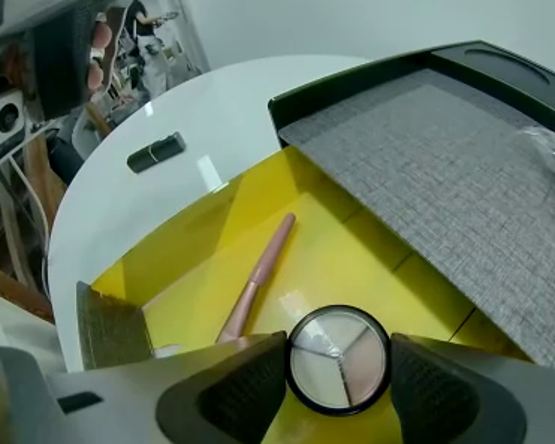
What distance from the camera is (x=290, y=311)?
0.411 feet

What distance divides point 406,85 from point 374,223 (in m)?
0.104

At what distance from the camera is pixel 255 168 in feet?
0.453

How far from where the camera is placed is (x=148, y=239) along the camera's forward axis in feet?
0.439

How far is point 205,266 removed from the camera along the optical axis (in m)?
0.161

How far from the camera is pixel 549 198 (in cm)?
5.5

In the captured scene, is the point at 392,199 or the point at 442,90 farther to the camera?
the point at 442,90

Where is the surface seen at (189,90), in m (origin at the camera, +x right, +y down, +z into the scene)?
(-0.183, -0.254, 0.419)

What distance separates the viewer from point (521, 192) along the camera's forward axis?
0.205ft

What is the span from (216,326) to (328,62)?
41.8cm

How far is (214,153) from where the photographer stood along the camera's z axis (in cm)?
25.0

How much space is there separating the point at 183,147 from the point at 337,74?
0.210 meters

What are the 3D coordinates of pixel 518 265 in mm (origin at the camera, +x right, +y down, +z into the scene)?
(82, 16, 50)

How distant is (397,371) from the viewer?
0.075 meters

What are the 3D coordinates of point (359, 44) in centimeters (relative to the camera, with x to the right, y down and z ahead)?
(14.9, -37.7, 38.2)

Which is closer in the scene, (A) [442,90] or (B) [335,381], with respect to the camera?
(B) [335,381]

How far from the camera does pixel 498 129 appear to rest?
8.6 cm

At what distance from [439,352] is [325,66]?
41.2 centimetres

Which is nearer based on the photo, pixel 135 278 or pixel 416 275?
pixel 416 275

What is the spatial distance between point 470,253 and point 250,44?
115.3 cm

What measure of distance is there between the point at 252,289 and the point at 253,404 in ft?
0.217

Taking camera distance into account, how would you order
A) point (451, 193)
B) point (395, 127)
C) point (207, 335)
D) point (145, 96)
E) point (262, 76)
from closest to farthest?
point (451, 193), point (395, 127), point (207, 335), point (262, 76), point (145, 96)

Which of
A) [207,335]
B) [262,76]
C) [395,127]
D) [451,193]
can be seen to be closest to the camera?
[451,193]
